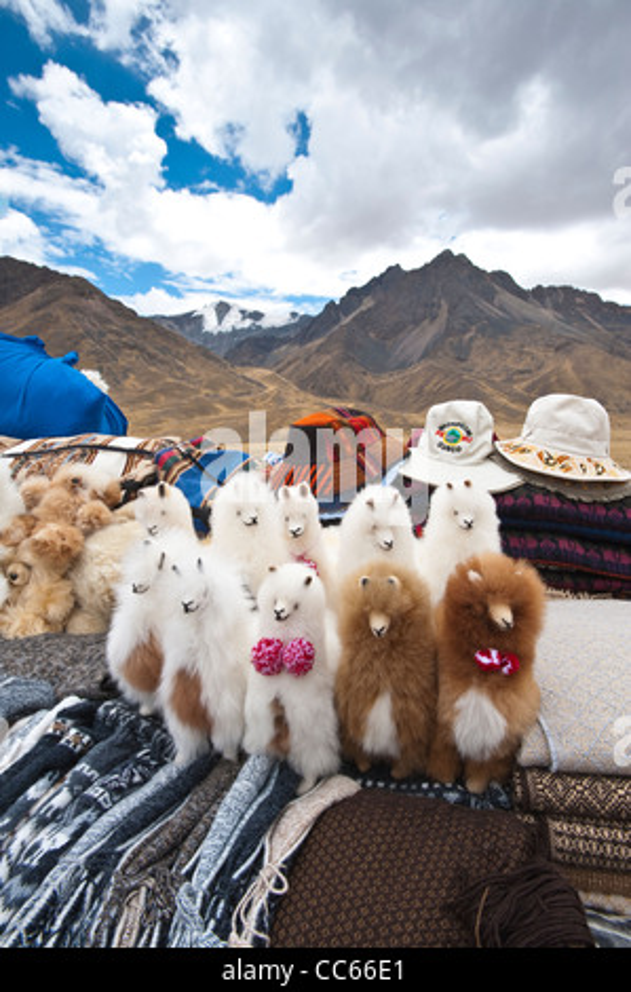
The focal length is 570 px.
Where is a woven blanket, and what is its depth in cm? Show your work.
Pixel: (414, 879)
Edges: (288, 879), (575, 895)
Apparent size = √((575 − 288)² + (895 − 879)²) = 287 px
Physical size ≈ 31.2 cm
Distance from the camera = focal length × physical size ÷ apparent size = 570 × 31.2 ÷ 287 = 62.0 cm
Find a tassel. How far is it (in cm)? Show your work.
Pixel: (526, 910)
Edges: (452, 904), (585, 919)
Apparent size = √((585 − 452)² + (919 − 904)²) = 134 px
Physical size ≈ 13.0 cm
Distance from the camera = focal length × physical size ÷ apparent size = 570 × 13.0 ÷ 134 = 55.3 cm
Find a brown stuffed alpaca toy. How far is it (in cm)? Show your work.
Pixel: (486, 668)
Edges: (471, 790), (499, 556)
Apparent size = √((499 − 471)² + (790 − 556)²) = 236 px
Physical size ≈ 28.6 cm
Distance from the camera = focal length × physical size ÷ apparent size = 570 × 28.6 ÷ 236 = 69.1 cm
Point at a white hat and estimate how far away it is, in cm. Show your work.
Pixel: (459, 448)
Edges: (421, 435), (520, 478)
Apparent size = √((520 − 421)² + (478 − 435)²) = 108 px
Physical size ≈ 25.9 cm
Distance from the camera = focal length × physical size ÷ apparent size = 570 × 25.9 ÷ 108 = 136.7 cm
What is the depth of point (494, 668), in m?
0.68
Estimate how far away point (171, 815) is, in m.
0.72
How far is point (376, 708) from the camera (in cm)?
71.6
